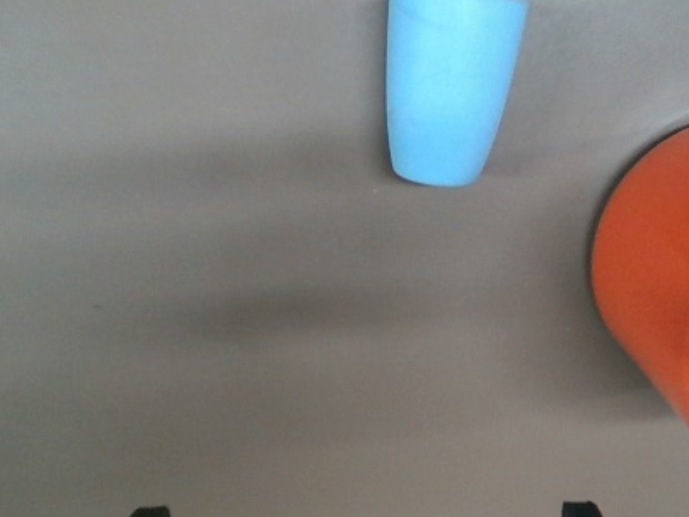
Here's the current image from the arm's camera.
> I'd like the distance from the camera to the spot at x=688, y=403. A rough figure will do.
11 in
> I'd like the distance from the camera to the spot at x=273, y=287. A rough figure will do.
18 in
> I'd like the distance from the camera to the spot at x=585, y=243. A rough figure will do.
17 in
> I'd like the distance from the camera to the spot at x=534, y=41. A rough figure will do.
16 in
> I'd like the distance from the camera to the spot at x=69, y=441. A rough figure will do.
20 in
> I'd like the distance from the camera to the spot at x=145, y=461. A rough figure will do.
20 in
> Taking 50 in as the threshold, is the spot at x=19, y=391 beyond it from the camera? Reply YES or NO.
NO
> Distance from the spot at x=69, y=441 to the spot at x=688, y=403? A rough figure will do.
17 in
